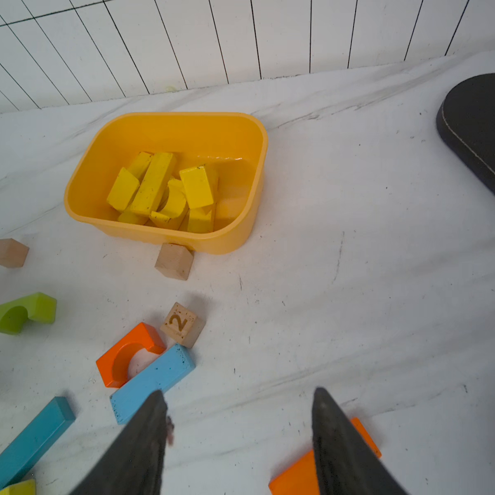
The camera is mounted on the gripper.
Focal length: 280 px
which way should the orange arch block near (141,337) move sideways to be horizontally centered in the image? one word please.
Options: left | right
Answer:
right
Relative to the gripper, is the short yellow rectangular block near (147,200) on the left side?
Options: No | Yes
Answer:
Yes
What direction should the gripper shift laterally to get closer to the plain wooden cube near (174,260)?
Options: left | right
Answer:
left
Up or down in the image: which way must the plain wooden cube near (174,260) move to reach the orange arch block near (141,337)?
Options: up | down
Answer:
down
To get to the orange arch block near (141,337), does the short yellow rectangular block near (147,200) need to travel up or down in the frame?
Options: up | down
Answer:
down
